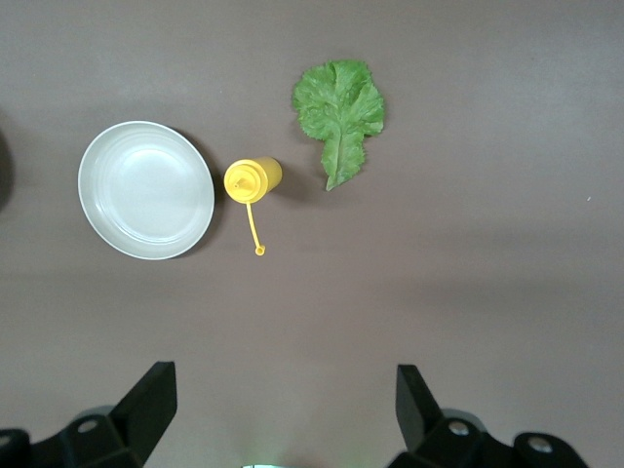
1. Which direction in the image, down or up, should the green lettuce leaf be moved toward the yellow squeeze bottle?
down
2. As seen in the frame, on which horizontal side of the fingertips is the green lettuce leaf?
right
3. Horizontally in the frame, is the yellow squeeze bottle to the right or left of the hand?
left
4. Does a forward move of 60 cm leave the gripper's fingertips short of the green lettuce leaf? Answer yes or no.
no
